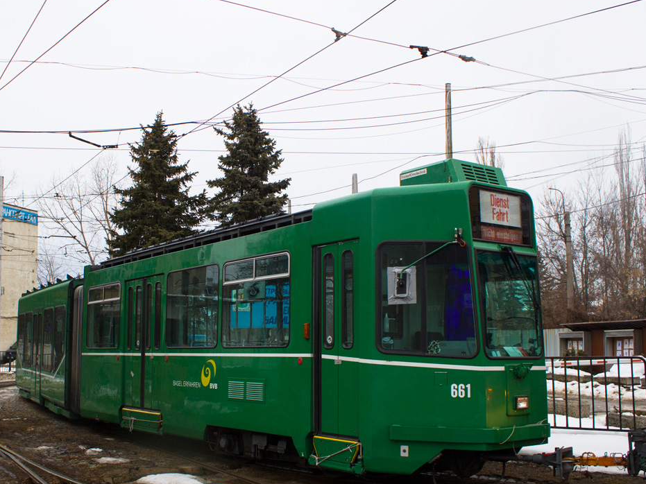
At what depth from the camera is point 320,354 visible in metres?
7.66

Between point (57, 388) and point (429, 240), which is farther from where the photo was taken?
point (57, 388)

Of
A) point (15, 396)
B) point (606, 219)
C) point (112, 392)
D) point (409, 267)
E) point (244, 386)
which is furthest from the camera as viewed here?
point (606, 219)

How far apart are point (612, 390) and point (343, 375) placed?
12874 millimetres

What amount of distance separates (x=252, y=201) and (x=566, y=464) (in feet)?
71.8

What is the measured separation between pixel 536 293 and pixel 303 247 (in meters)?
2.61

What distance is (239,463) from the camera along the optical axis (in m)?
9.69

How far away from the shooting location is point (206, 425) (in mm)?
9486

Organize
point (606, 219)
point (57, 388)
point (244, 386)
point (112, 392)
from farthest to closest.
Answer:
point (606, 219)
point (57, 388)
point (112, 392)
point (244, 386)

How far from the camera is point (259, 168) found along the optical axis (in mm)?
28856

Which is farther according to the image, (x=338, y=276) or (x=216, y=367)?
(x=216, y=367)

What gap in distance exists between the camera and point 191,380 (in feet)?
32.3

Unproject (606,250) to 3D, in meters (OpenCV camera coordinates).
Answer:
(17.77, 0.56, 44.26)

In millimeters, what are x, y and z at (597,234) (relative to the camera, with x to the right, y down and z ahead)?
(17560, -498, 45186)

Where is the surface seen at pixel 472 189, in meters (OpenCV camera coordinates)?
(1.56, -0.55, 7.33)

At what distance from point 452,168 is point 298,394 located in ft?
10.0

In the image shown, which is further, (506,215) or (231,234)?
(231,234)

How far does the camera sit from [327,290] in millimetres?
7697

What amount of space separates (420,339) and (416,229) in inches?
44.9

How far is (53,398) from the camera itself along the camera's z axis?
15.6 m

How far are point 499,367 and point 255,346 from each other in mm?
3091

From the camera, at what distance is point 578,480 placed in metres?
8.27

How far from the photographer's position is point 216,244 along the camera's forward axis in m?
9.72
